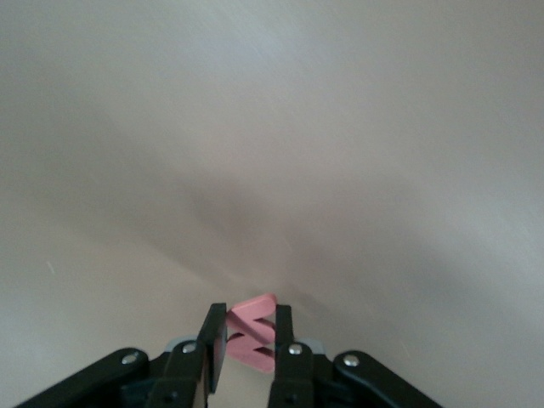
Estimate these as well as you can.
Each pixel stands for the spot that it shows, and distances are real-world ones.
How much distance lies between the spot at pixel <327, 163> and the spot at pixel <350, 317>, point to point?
9.7 centimetres
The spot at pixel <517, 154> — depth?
17.5 centimetres
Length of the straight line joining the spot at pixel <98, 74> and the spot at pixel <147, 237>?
10.2 centimetres
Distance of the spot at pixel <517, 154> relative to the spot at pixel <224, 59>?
16.7 centimetres
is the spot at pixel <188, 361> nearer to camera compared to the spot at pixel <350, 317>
Yes
